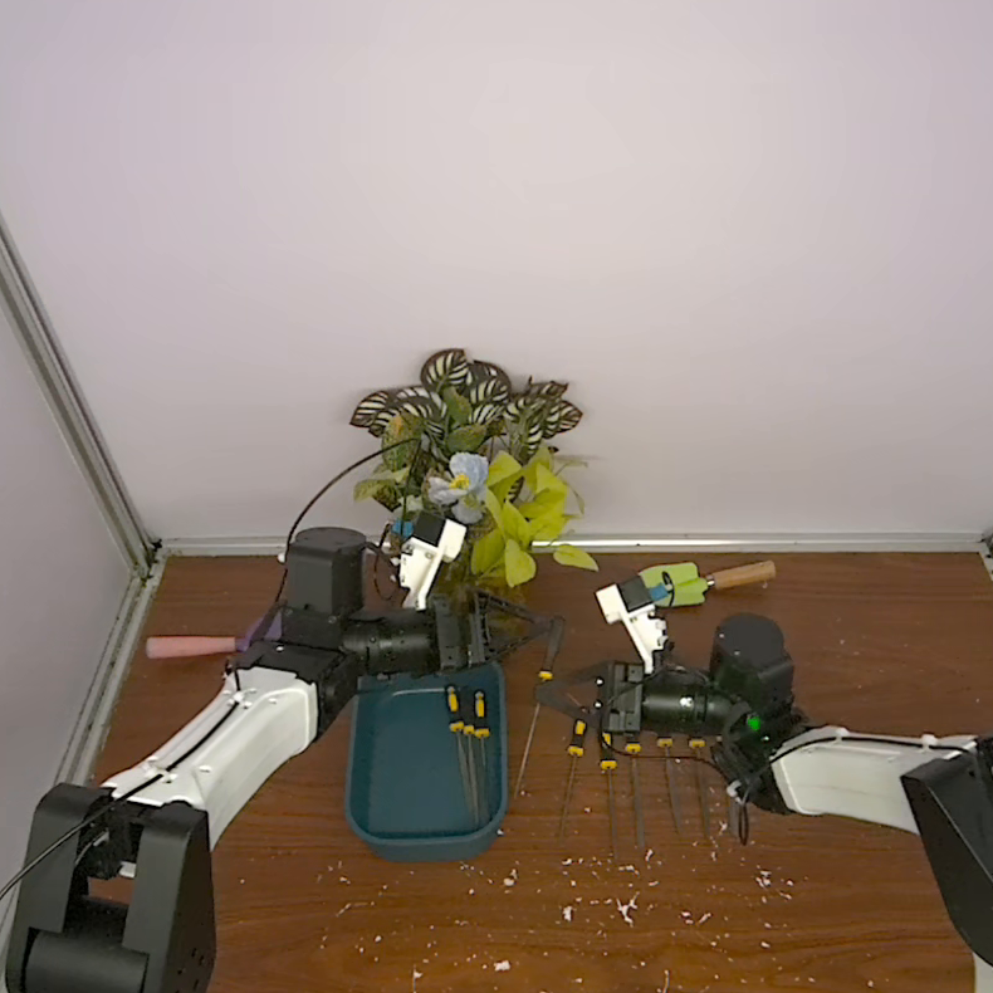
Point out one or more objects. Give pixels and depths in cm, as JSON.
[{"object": "teal plastic storage box", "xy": [420, 793], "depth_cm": 99.8}]
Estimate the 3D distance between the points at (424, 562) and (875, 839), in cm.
56.7
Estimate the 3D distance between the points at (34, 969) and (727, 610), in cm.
89.5
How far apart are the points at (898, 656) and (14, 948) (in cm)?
99.0
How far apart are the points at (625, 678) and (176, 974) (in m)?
0.460
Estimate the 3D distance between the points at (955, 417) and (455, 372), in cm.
61.3
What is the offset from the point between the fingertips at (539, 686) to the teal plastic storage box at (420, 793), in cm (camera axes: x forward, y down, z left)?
14.1, 12.6, 12.8
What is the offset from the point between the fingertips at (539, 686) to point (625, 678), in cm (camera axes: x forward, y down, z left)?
-3.0, -1.0, -7.7
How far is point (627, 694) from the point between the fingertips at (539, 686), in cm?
9.6
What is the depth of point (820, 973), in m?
0.876
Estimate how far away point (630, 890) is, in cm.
92.8
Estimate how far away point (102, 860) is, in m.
0.527
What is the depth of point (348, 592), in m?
0.742
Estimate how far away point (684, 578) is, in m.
1.190
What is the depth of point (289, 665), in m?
0.682
